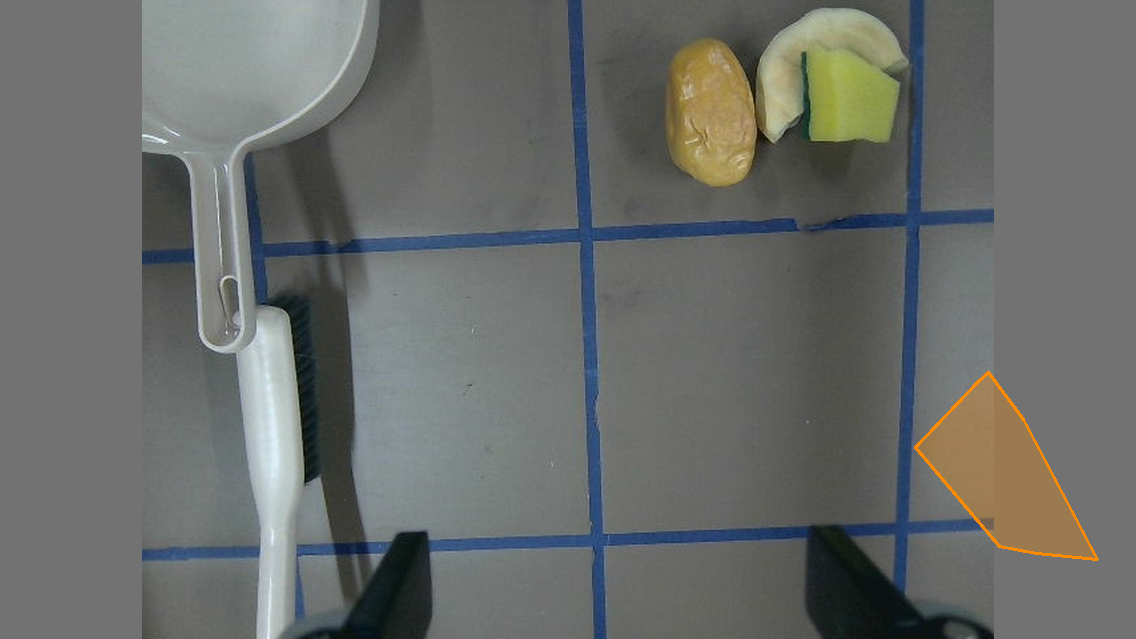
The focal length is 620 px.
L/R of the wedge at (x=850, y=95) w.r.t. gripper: Right
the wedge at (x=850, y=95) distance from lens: 38.9cm
